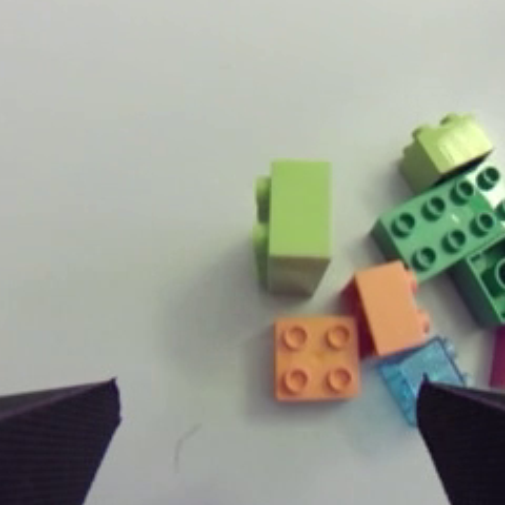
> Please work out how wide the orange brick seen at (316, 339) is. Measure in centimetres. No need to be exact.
3 cm.
